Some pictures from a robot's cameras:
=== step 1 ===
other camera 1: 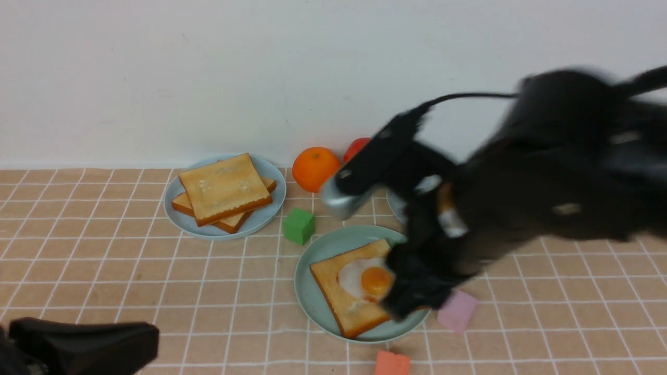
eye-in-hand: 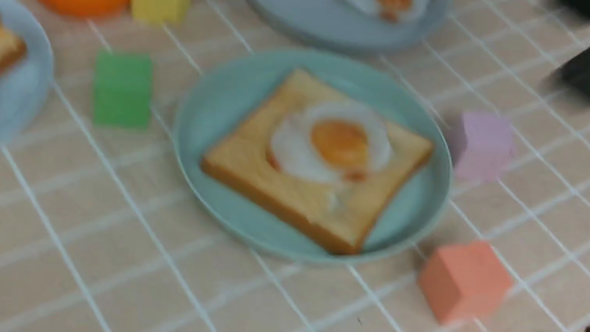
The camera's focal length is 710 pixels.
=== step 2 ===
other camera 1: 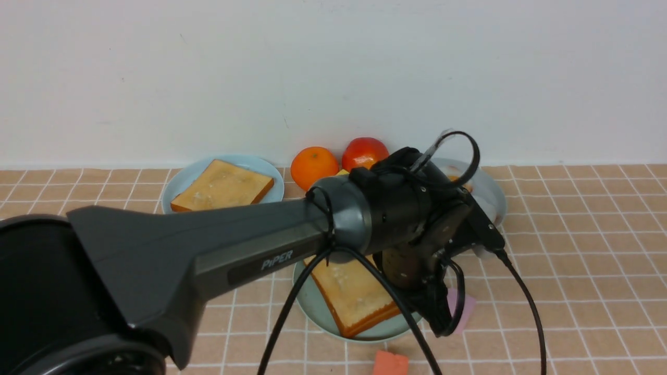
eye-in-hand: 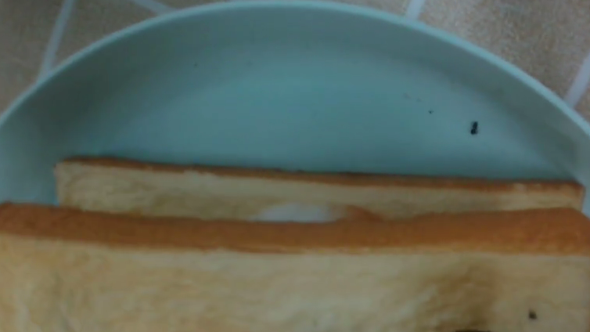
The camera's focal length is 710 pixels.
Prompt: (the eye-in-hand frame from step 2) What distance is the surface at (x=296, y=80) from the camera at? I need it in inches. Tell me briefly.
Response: Maybe 6.9 inches.

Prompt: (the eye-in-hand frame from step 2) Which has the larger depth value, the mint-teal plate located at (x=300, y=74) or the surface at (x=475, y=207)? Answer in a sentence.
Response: The mint-teal plate located at (x=300, y=74) sits farther back.

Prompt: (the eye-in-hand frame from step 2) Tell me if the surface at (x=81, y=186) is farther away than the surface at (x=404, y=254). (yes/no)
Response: yes

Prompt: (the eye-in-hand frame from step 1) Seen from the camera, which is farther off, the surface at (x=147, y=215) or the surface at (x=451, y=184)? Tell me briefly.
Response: Probably the surface at (x=451, y=184).

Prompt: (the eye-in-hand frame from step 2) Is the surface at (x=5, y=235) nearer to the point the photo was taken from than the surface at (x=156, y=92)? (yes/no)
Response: yes

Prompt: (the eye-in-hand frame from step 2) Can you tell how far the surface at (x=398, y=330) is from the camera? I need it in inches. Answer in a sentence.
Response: I'd estimate 4.9 inches.

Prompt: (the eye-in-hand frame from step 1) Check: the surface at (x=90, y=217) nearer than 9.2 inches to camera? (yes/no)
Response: no

